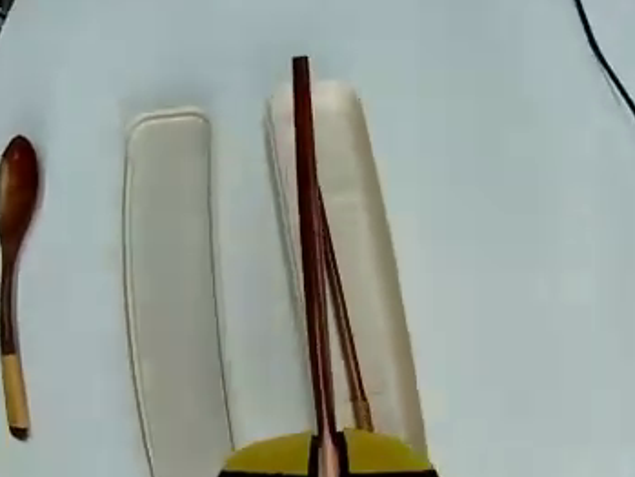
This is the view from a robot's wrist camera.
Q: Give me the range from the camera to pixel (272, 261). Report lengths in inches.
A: 8.1 inches from the camera.
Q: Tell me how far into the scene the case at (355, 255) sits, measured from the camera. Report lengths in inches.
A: Estimated at 8.4 inches.
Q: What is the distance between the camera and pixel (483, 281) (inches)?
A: It's 8.8 inches away.
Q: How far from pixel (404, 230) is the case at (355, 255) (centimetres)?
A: About 3.4 centimetres, straight-line.
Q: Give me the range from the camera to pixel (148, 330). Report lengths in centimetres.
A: Approximately 19.0 centimetres.
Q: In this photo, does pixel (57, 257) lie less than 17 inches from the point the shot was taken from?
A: Yep.
